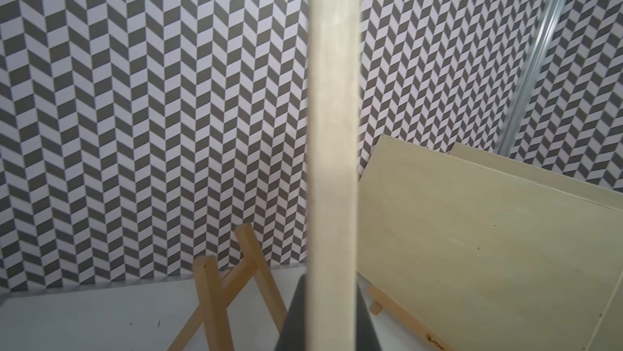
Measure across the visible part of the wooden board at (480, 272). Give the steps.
Actual span ≈ 28.8 cm
Opposite edges: (456, 350), (512, 175)
Span in pixels = √((512 - 456)² + (350 - 175)²) = 184 px
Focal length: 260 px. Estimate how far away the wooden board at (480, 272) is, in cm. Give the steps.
Depth = focal length × actual span / span in pixels = 260 × 28.8 / 184 = 40.7 cm
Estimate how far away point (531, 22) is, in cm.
74.2
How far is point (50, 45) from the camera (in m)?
0.413
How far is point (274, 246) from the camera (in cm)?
65.0
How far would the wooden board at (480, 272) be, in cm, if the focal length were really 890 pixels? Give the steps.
Depth = focal length × actual span / span in pixels = 890 × 28.8 / 184 = 139.3 cm
